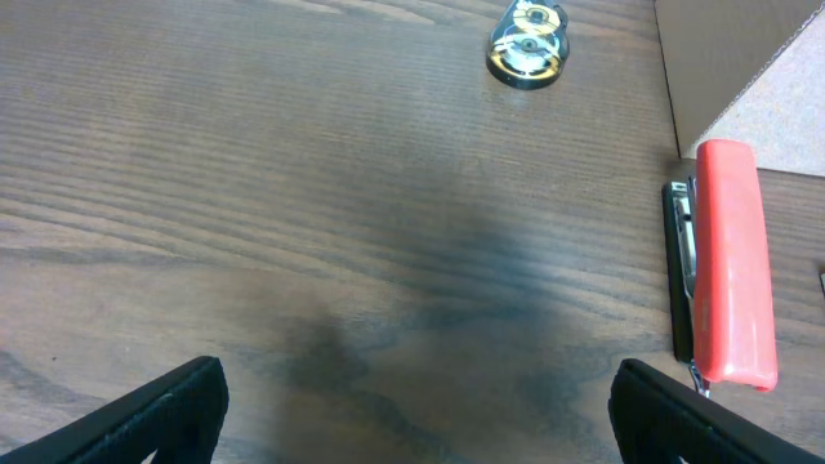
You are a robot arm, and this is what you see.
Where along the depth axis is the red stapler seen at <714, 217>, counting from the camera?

16.5 cm

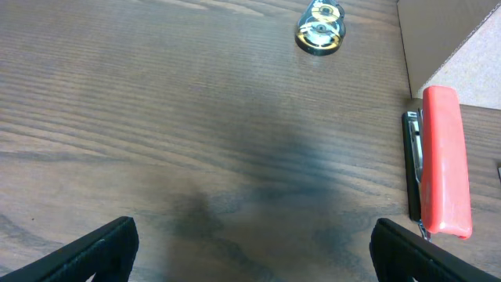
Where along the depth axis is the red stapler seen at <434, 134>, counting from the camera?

16.4 cm

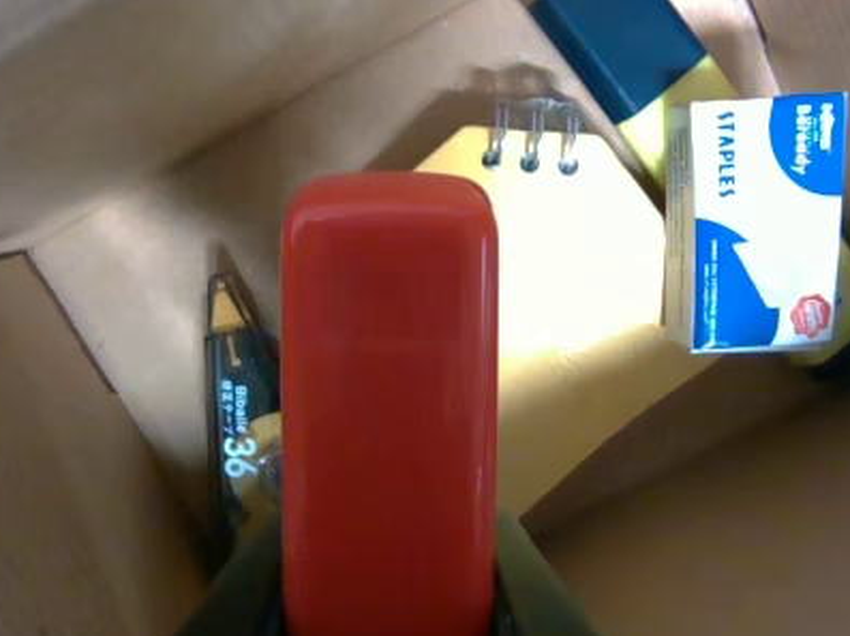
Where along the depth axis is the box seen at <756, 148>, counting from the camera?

13.7 cm

